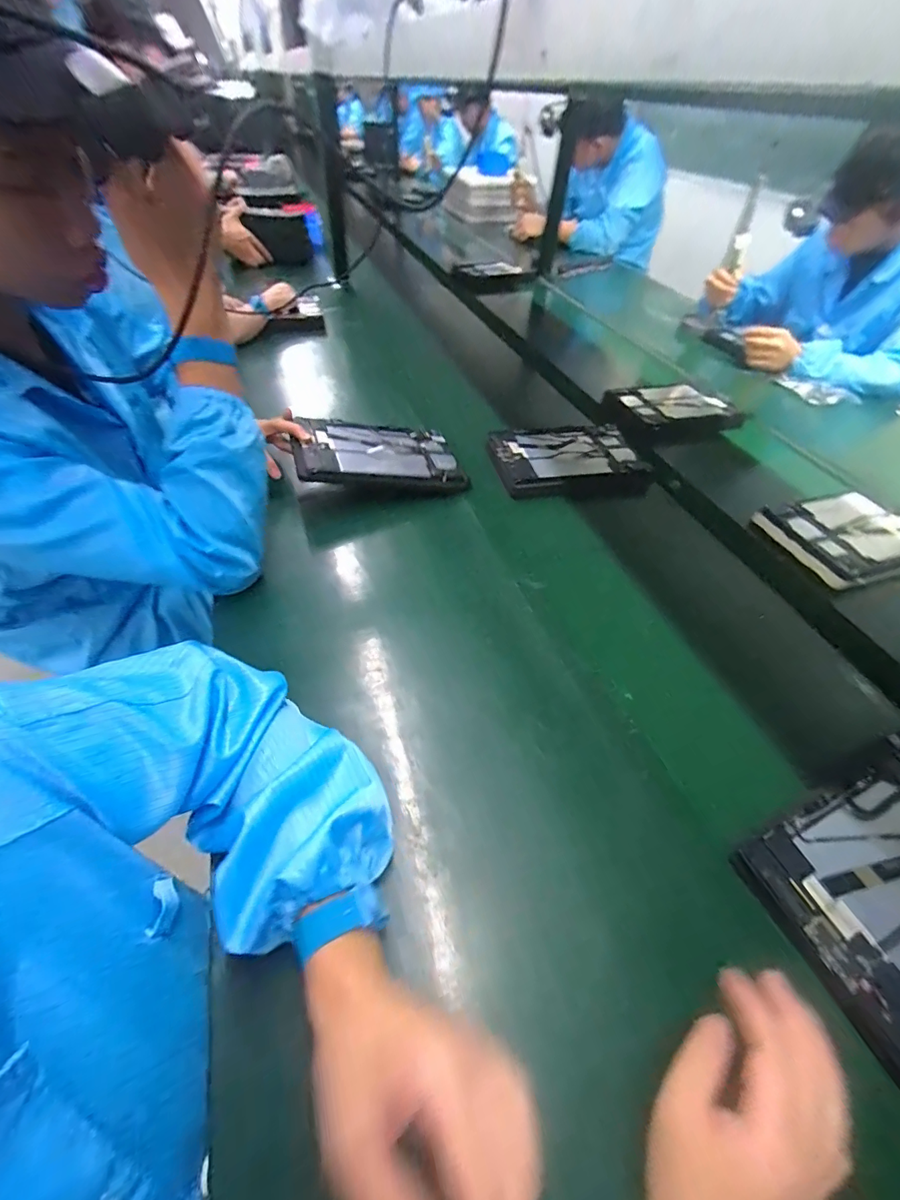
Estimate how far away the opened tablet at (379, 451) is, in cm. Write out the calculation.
Edge pixels: (290, 449), (461, 467)
Real size ≈ 26.2 cm
Size in pixels = √((461 − 290)² + (467 − 449)²) = 172 px
Focal length ≈ 430 px
Distance = focal length × real size ÷ size in pixels = 430 × 26.2 ÷ 172 = 65.5 cm
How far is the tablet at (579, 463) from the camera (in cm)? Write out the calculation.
Edge pixels: (496, 472), (646, 464)
Real size ≈ 24.8 cm
Size in pixels = √((646 − 496)² + (472 − 464)²) = 150 px
Distance = focal length × real size ÷ size in pixels = 430 × 24.8 ÷ 150 = 71.1 cm
